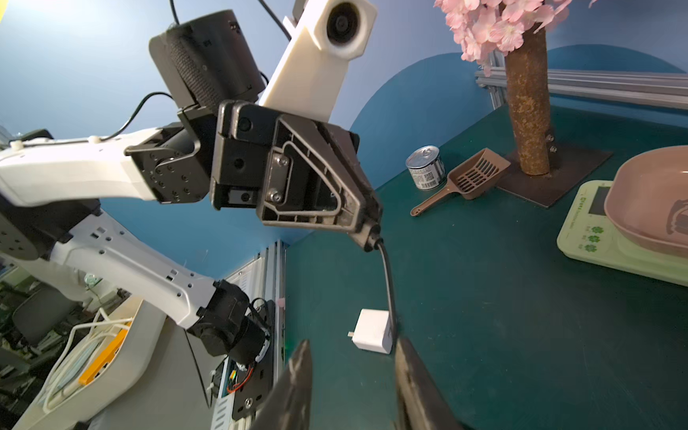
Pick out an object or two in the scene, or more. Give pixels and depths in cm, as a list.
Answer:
- brown scoop (474, 175): 55.4 cm

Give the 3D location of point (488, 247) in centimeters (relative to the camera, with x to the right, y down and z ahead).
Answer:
(23.1, 4.7, 42.4)

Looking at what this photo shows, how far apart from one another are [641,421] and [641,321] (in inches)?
3.60

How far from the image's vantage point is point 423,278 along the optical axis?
1.461ft

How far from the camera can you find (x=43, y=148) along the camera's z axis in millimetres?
284

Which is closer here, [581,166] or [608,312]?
[608,312]

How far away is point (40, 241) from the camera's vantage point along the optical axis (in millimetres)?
324

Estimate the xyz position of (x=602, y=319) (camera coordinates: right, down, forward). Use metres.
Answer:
(0.283, 0.106, 0.290)

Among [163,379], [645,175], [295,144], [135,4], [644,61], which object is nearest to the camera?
[295,144]

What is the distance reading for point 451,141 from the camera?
0.70 m

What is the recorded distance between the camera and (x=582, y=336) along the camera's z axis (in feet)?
0.95

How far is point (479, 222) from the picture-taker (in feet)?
1.53

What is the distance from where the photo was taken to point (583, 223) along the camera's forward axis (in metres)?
0.35

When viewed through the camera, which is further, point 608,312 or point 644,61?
point 644,61

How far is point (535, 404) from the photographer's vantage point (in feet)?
0.89

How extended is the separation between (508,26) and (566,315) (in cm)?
33.3

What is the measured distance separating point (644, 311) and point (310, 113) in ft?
1.27

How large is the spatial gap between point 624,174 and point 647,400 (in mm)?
232
